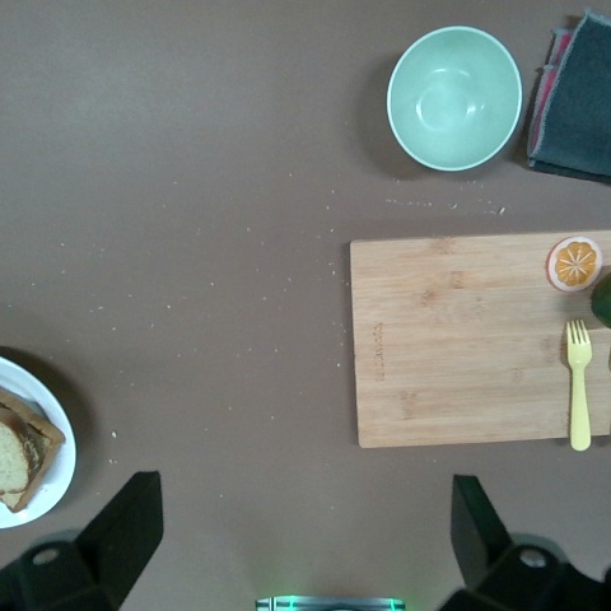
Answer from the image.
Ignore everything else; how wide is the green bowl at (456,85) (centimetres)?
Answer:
11.8 centimetres
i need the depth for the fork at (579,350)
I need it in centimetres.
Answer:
52.3 centimetres
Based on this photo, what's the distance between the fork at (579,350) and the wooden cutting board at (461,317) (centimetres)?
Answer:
13.2 centimetres
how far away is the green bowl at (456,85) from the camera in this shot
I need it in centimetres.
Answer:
46.3 centimetres
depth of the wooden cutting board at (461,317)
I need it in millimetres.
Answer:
524 millimetres
